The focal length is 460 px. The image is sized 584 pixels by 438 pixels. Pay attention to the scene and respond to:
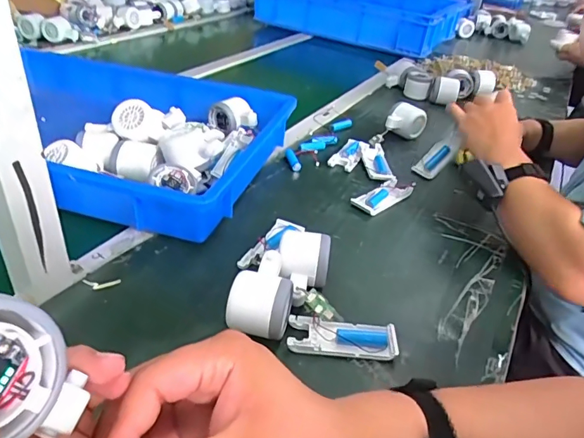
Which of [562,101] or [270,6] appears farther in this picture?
[270,6]

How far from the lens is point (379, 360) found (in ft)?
1.441

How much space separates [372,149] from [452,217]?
0.194m

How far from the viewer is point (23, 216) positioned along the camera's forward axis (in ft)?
1.289

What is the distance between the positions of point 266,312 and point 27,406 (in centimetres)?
26.3

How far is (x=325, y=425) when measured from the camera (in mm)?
243

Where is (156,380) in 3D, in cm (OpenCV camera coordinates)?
(-6.7, 8.0, 23.0)

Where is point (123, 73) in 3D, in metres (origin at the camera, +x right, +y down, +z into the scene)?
(-0.301, -0.260, 0.832)

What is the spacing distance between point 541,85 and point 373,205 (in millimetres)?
799

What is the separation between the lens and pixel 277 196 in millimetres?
659

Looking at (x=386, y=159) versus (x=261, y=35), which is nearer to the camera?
(x=386, y=159)

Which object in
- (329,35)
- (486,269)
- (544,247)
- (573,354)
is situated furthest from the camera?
(329,35)

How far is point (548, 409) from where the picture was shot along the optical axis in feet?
1.088

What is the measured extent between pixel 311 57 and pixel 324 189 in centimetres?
79.2

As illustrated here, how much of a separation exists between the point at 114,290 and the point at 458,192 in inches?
20.16

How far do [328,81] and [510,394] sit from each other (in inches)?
47.17

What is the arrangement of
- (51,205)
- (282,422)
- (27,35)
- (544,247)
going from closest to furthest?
1. (282,422)
2. (51,205)
3. (544,247)
4. (27,35)

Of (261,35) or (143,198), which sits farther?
(261,35)

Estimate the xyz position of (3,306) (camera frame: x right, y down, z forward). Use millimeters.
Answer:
(-106, 32, 170)

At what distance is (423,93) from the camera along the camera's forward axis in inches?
40.60

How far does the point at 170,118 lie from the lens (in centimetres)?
71.5

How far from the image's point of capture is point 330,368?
0.431m

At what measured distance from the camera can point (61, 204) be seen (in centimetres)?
56.5
